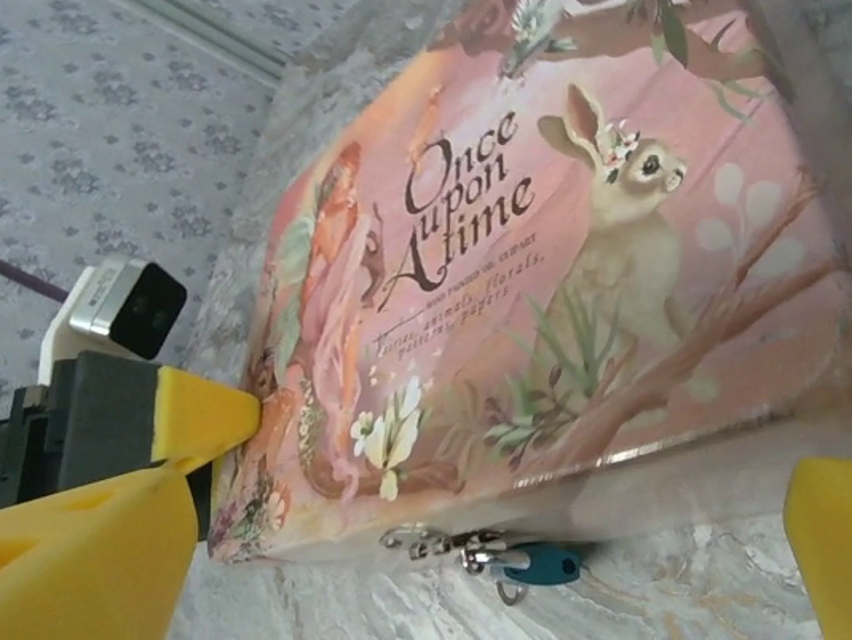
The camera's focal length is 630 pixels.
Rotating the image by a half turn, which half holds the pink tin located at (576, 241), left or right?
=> left
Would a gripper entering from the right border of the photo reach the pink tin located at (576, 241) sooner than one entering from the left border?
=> yes
